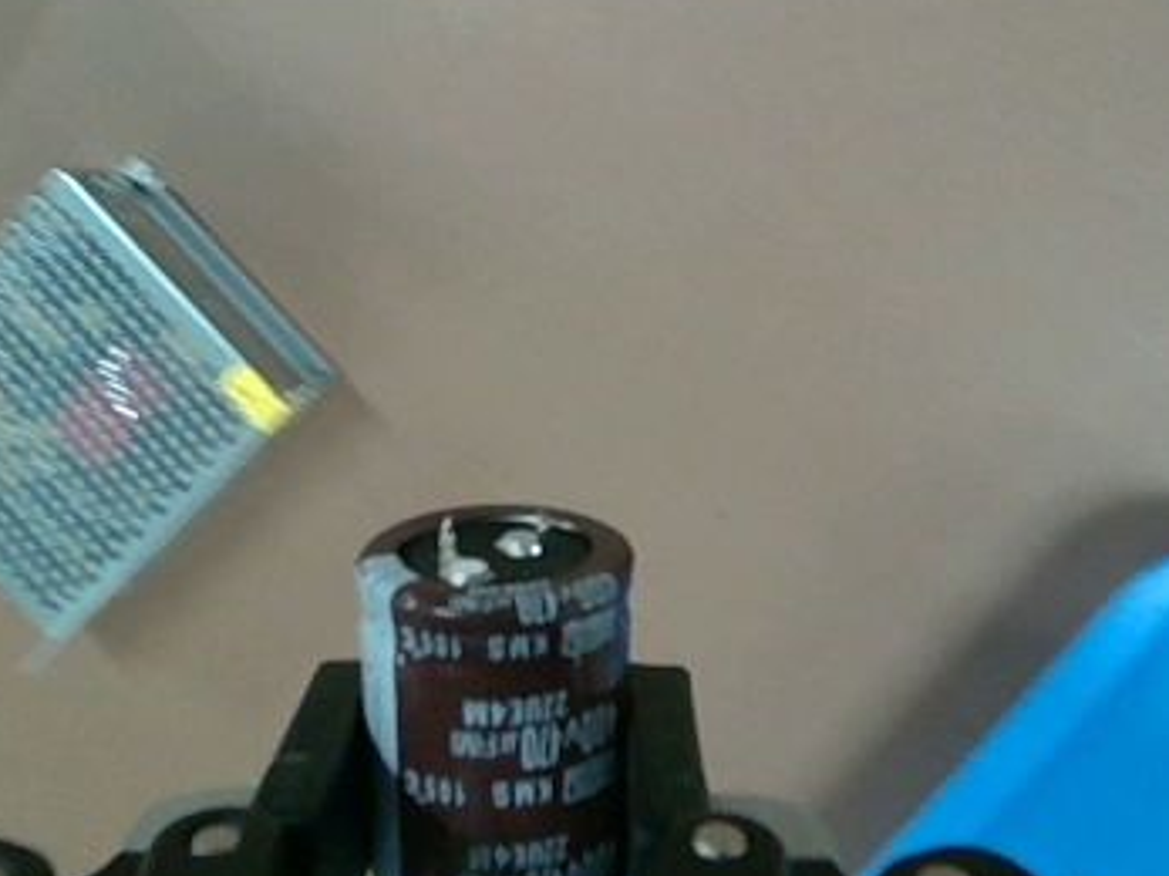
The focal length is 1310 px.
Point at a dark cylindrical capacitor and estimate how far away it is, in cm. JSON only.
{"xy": [490, 604], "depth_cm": 13.1}
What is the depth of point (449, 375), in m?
0.41
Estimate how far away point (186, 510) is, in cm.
38.8
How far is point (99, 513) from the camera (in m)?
0.40
